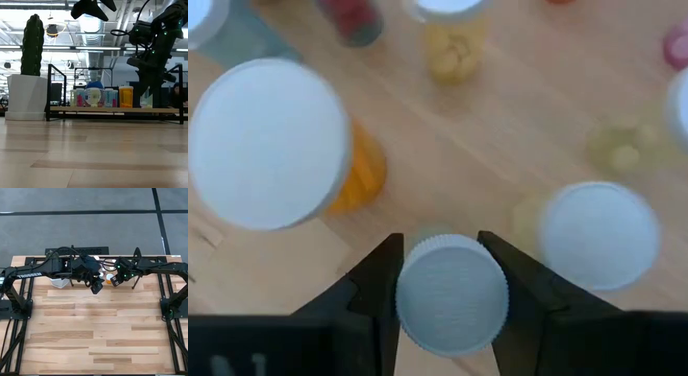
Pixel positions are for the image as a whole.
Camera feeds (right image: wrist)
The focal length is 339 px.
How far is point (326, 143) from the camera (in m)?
0.09
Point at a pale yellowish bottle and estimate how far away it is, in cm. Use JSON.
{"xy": [599, 235], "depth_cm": 7.8}
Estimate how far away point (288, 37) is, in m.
0.16
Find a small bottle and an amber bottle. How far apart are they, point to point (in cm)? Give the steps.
Small bottle: pixel (450, 292), depth ≈ 7.7 cm
Amber bottle: pixel (281, 146), depth ≈ 8.7 cm
Difference in the image plane ≈ 5.5 cm
Depth difference = 8.7 - 7.7 = 1.0 cm
Straight-line distance = √(difference in the image plane² + depth difference²) = √(5.5² + 1.0²) = 5.6 cm
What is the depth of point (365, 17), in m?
0.14
